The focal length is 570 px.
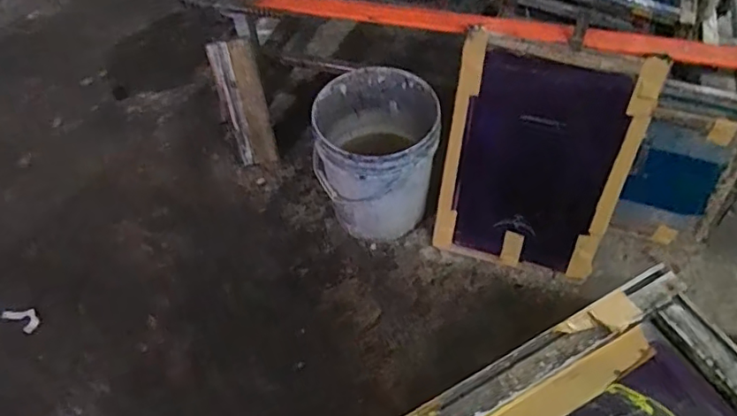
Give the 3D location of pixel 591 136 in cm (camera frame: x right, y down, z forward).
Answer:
(48.6, -15.5, 123.3)

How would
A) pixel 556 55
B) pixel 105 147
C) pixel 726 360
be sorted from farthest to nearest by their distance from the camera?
pixel 105 147 > pixel 556 55 > pixel 726 360

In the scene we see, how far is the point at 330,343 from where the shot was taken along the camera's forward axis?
4.639ft

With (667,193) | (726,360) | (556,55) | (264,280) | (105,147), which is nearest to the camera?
(726,360)

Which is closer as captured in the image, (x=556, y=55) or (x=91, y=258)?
(x=556, y=55)

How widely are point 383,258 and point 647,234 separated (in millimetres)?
686

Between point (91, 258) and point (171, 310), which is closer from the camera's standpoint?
point (171, 310)

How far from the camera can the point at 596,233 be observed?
4.380 ft

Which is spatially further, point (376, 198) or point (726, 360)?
point (376, 198)

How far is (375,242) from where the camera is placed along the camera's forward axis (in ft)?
5.094

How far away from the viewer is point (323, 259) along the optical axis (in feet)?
5.131

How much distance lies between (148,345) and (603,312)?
1203 mm

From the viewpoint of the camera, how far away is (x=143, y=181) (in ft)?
5.744

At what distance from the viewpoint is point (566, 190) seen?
1321 mm

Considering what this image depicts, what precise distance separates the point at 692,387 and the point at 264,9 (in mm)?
1179

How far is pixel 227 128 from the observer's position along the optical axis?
5.924 feet

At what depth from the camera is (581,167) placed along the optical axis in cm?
127.7

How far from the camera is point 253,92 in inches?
66.28

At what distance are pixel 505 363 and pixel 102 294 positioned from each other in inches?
51.41

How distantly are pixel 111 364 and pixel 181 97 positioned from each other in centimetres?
100.0

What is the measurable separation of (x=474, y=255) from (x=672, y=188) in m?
0.508

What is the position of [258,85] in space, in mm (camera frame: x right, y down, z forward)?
(-324, -360, 1666)

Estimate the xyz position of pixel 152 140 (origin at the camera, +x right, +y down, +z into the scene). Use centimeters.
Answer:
(-72.6, -22.7, 190.2)
